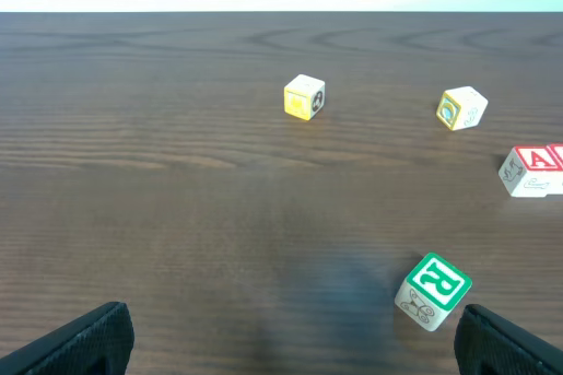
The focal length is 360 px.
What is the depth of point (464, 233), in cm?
26.8
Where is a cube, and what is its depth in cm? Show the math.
Location: (304, 91)
Opposite edges: (297, 116), (310, 76)
Apparent span = √((310 − 297)² + (116 − 76)²) = 42 px
Actual span ≈ 4.1 cm
Depth = focal length × actual span ÷ apparent span = 360 × 4.1 ÷ 42 = 35.1 cm
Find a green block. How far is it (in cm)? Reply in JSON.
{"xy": [443, 283], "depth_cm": 20.7}
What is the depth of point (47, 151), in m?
0.325
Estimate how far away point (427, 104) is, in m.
0.381
